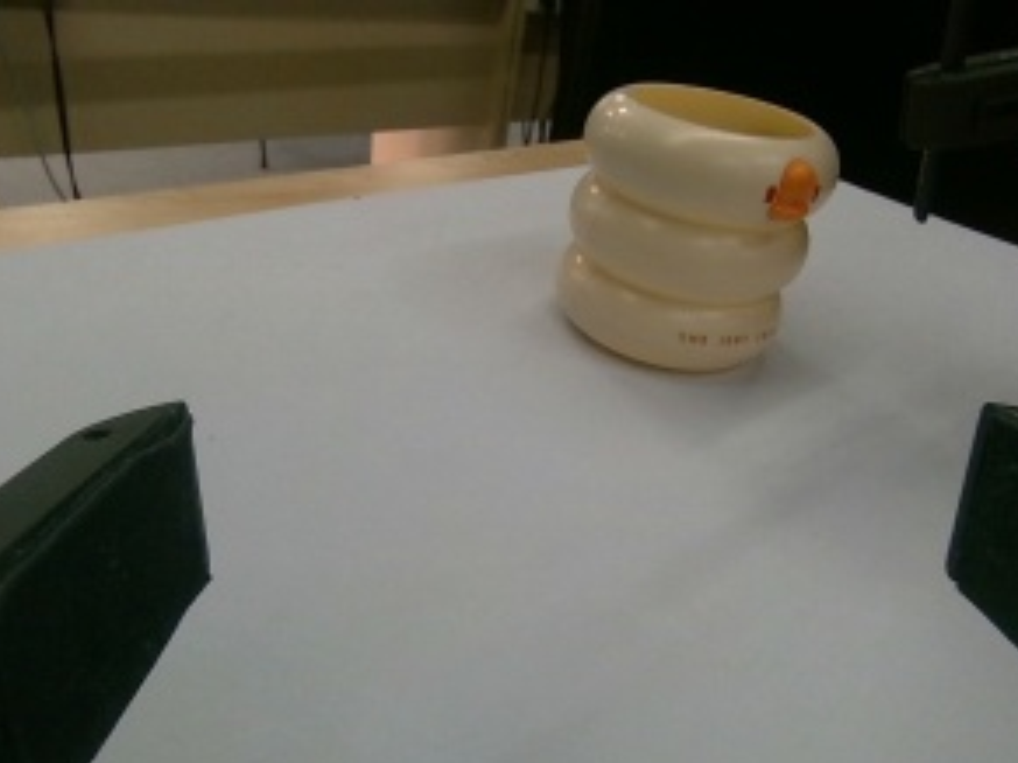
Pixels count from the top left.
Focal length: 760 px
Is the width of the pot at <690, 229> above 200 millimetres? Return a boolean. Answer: False
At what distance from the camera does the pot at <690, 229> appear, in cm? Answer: Estimated at 29.2 centimetres.
